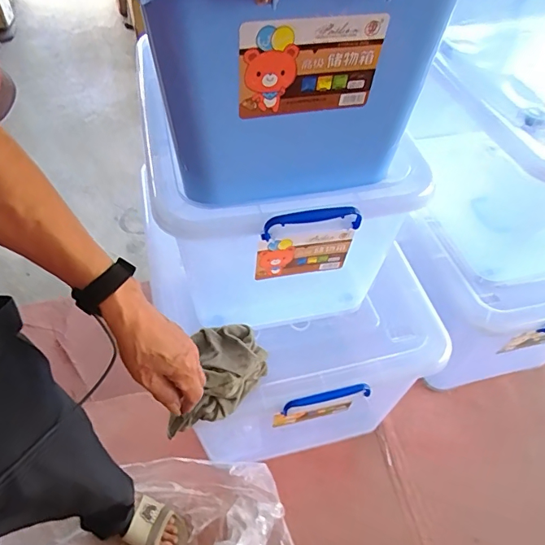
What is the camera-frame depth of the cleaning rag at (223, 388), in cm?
83.8
